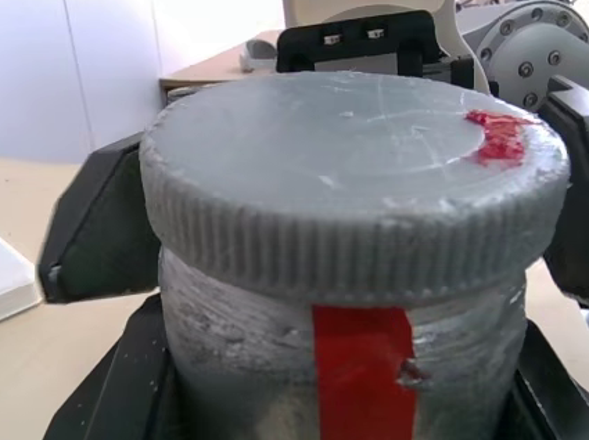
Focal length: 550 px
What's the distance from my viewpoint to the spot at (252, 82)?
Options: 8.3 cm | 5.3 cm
8.3 cm
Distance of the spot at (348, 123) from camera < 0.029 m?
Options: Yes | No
No
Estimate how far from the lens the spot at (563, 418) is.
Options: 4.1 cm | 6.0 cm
6.0 cm
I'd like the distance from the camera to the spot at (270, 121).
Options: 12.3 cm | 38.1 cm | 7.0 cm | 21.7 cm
7.0 cm
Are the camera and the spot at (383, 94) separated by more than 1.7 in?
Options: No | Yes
Yes
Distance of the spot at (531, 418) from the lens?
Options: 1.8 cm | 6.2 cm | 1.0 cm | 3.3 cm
6.2 cm
